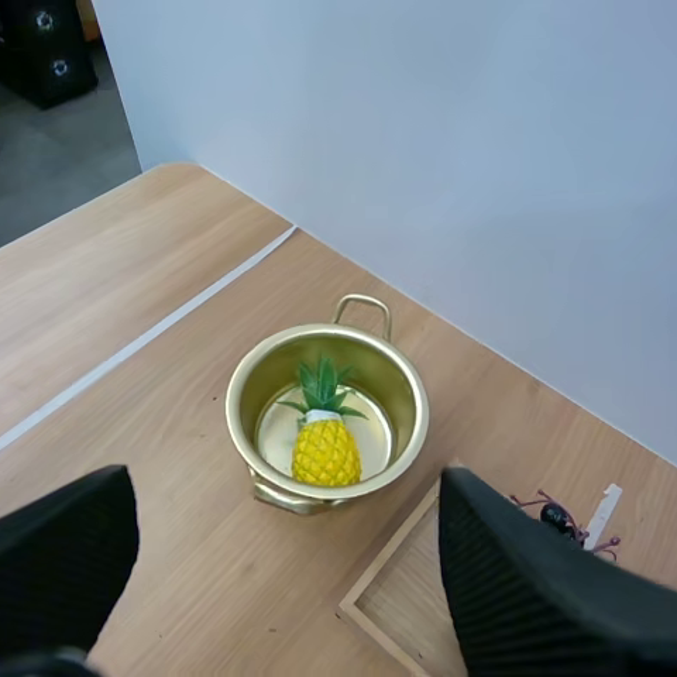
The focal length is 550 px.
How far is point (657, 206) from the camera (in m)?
0.383
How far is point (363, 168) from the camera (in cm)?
54.8
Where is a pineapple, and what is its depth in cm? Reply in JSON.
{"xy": [325, 454], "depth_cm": 43.3}
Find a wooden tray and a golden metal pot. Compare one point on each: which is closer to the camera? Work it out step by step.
Wooden tray: at (397, 600), depth ≈ 41.8 cm
Golden metal pot: at (384, 381), depth ≈ 50.3 cm
Depths: 41.8 < 50.3
Closer to the camera: wooden tray
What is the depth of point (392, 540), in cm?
43.0
